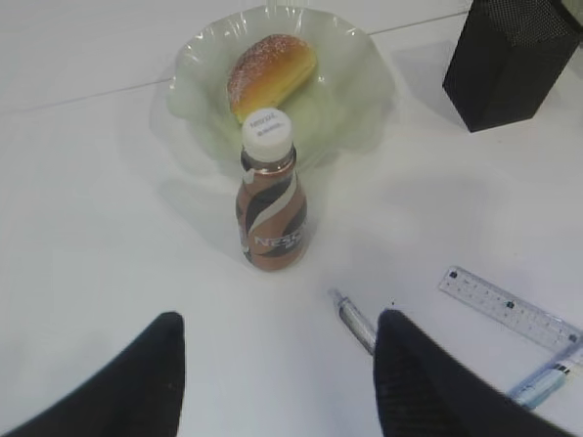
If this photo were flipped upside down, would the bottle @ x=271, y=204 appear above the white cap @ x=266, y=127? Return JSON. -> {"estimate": "yes"}
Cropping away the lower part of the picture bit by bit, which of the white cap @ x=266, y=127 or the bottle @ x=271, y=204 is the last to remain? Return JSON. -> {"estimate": "the white cap"}
